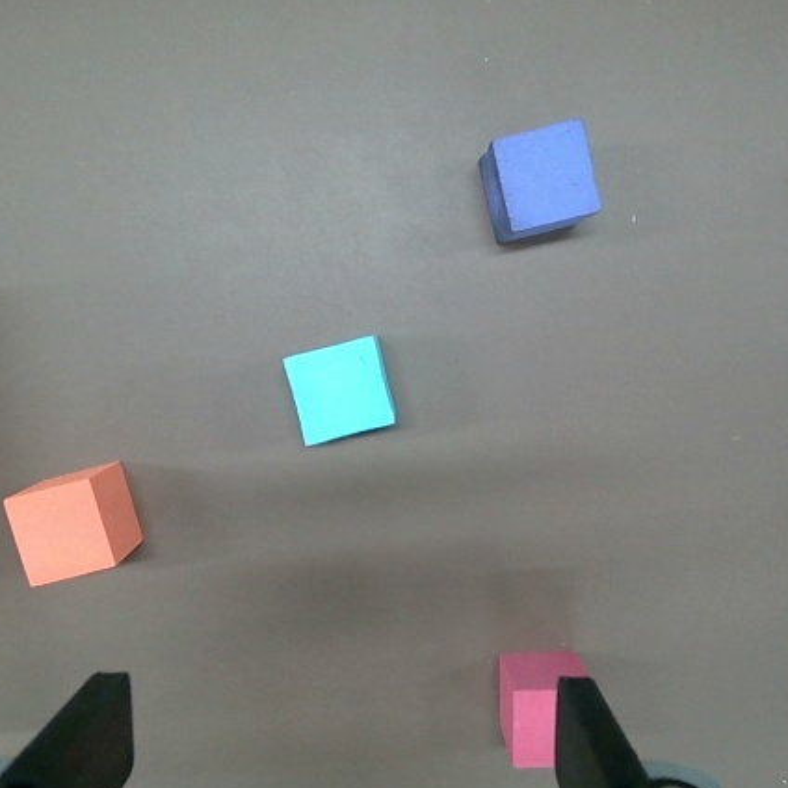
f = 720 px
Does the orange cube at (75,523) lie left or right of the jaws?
From what I can see, left.
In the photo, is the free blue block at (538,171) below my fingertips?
No.
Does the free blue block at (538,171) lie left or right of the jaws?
From what I can see, right.
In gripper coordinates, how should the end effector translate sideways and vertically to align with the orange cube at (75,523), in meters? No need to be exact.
In the end effector's frame, pointing the fingers straight at the orange cube at (75,523) calls for a shift of 0.20 meters to the left and 0.03 meters down.
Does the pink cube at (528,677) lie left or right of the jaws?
From what I can see, right.
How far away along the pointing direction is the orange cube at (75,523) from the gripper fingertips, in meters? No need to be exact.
0.31 meters more.
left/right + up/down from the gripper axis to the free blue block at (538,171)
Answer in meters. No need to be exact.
It's 0.10 meters to the right and 0.19 meters up in the gripper's frame.
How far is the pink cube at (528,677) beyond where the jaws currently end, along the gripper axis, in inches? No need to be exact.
I'd say 14 inches.
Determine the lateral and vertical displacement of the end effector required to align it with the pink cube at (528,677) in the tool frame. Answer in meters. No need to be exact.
To line the gripper up with the pink cube at (528,677) in its own frame, it should move 0.11 meters to the right and 0.15 meters down.
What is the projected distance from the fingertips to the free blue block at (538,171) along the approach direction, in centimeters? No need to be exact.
31 centimeters along the approach axis.
